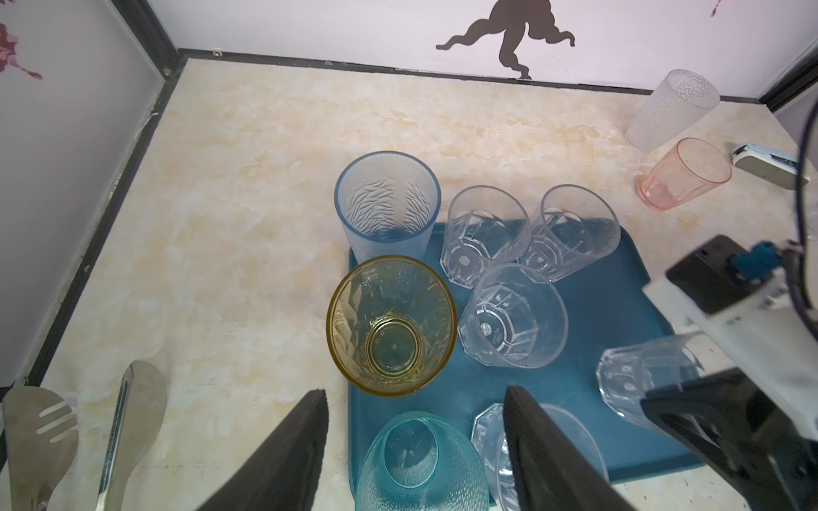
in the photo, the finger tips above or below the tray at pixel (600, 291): below
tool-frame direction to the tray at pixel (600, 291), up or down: down
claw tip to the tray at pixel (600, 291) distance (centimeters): 36
